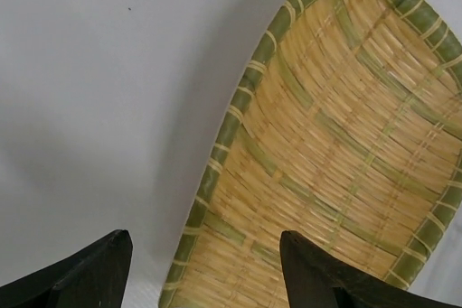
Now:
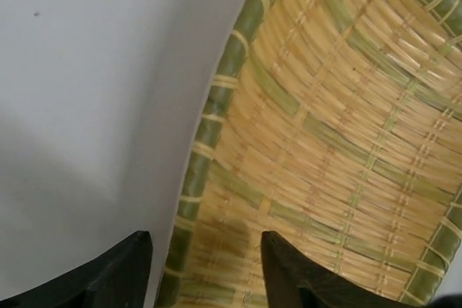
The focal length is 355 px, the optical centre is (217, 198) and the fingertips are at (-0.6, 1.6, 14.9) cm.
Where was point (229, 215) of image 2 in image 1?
[248, 173]
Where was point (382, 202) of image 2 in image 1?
[377, 194]
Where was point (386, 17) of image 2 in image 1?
[388, 41]
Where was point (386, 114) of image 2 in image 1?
[386, 120]
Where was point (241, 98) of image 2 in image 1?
[267, 84]
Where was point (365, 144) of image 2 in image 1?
[366, 143]
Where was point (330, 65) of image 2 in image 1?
[341, 73]
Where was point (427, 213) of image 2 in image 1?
[415, 208]
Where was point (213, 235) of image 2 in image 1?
[234, 184]
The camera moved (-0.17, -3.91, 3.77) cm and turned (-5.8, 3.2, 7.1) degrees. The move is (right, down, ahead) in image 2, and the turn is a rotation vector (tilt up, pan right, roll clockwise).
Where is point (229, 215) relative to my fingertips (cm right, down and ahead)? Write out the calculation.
Same point in image 1: (248, 173)
Lens distortion: small
Corrected for the turn = (248, 173) rotated by (5.8, -3.2, -7.1) degrees = (223, 134)
Parallax in y = 134 - 215 = -81 px
Pixels from centre = 134 - 198 = -64 px
Depth = (focal length * move down - pixels from centre * move ahead) / parallax = (355 * (-3.91) - (-64) * 3.77) / (-81) = (-1388.05 - (-241.28)) / (-81) = -1146.77 / (-81) = 14.2 cm
Right of the camera = (x - centre x) * depth / focal length = (229 - 217) * 14.2 / 355 = 0.5 cm
Down from the camera = (y - centre y) * depth / focal length = (215 - 198) * 14.2 / 355 = 0.7 cm
From the fingertips = (right, down, depth) - fingertips = (0.5, 0.7, 14.2) - (-0.6, 1.6, 14.9) = (1.1, -0.9, -0.7) cm
Between the fingers? maybe
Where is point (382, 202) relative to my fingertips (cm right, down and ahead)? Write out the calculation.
Same point in image 1: (377, 194)
Lens distortion: small
Corrected for the turn = (377, 194) rotated by (5.8, -3.2, -7.1) degrees = (351, 140)
Parallax in y = 140 - 202 = -62 px
Pixels from centre = 140 - 198 = -58 px
Depth = (focal length * move down - pixels from centre * move ahead) / parallax = (355 * (-3.91) - (-58) * 3.77) / (-62) = (-1388.05 - (-218.66)) / (-62) = -1169.39 / (-62) = 18.9 cm
Right of the camera = (x - centre x) * depth / focal length = (382 - 217) * 18.9 / 355 = 8.8 cm
Down from the camera = (y - centre y) * depth / focal length = (202 - 198) * 18.9 / 355 = 0.2 cm
From the fingertips = (right, down, depth) - fingertips = (8.8, 0.2, 18.9) - (-0.6, 1.6, 14.9) = (9.4, -1.4, 4.0) cm
Between the fingers? no
